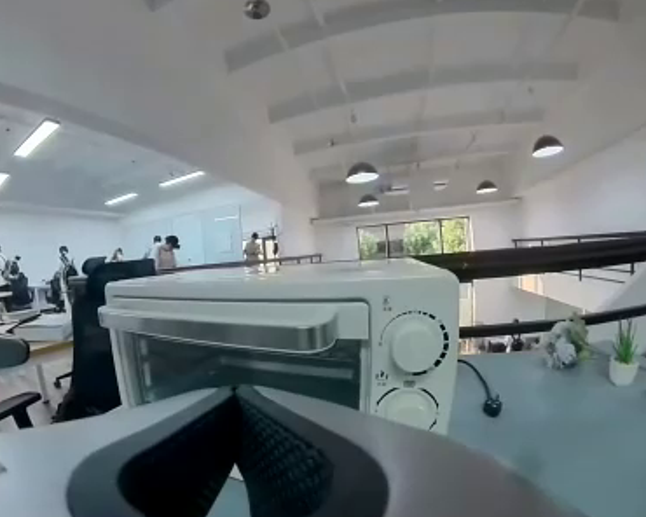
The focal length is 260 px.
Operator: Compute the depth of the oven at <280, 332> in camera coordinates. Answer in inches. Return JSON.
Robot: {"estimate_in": 7.3}
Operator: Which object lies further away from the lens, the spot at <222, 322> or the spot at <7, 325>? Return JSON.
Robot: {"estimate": "spot at <7, 325>"}
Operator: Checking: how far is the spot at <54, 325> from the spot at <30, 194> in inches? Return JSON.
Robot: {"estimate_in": 206.8}
